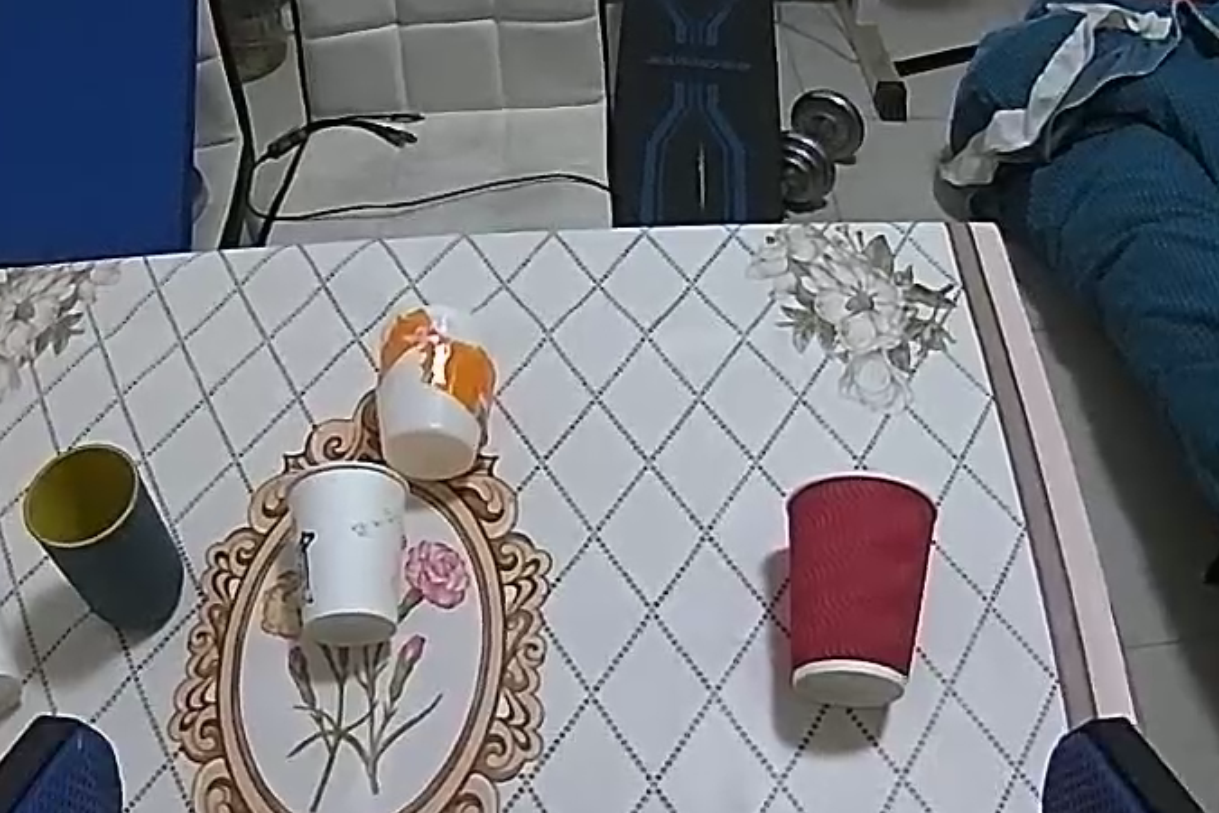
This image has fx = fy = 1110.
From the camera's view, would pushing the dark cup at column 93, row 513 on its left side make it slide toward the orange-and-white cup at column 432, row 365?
yes
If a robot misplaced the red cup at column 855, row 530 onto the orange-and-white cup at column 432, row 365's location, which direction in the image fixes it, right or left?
right
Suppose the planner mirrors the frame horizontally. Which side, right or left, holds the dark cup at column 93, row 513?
right
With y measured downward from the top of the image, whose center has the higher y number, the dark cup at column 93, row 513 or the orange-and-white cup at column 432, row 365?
the dark cup
